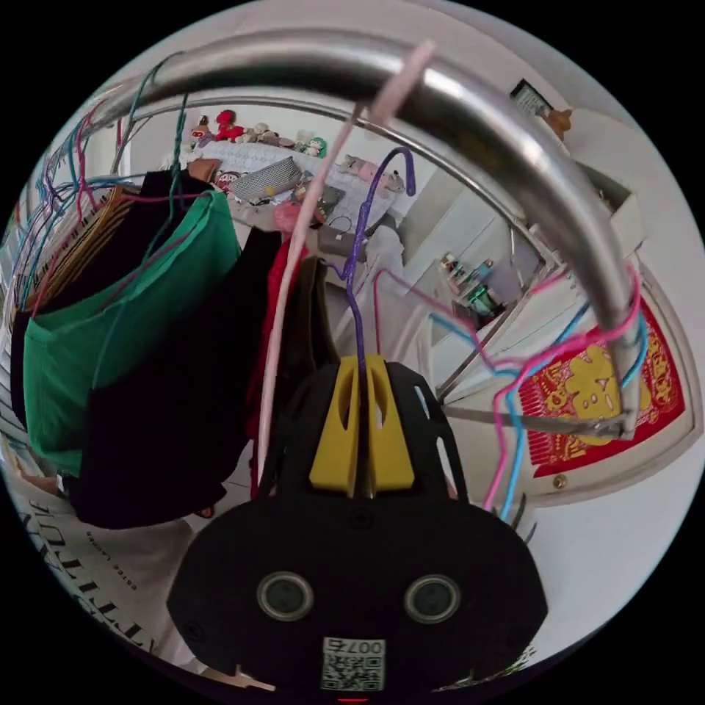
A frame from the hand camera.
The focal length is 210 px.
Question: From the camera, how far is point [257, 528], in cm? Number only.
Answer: 4.0

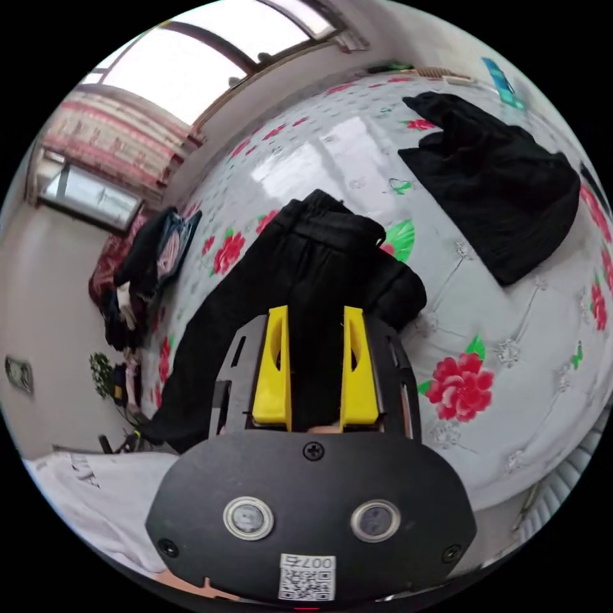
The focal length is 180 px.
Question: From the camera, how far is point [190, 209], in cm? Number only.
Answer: 102.4

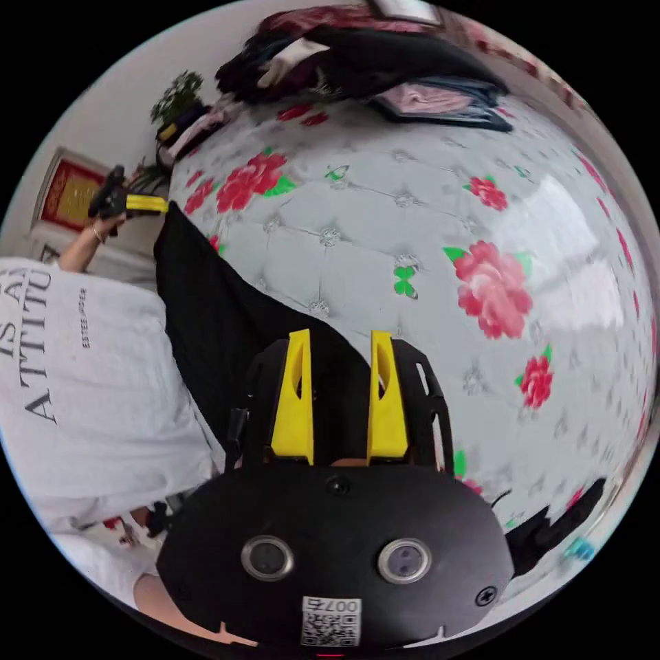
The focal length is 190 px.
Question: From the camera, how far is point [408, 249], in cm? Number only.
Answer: 25.3

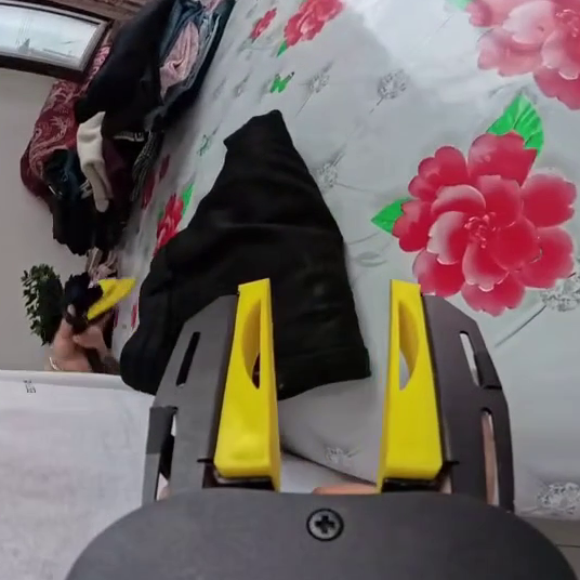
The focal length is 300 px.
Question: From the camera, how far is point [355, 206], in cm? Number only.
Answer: 27.1

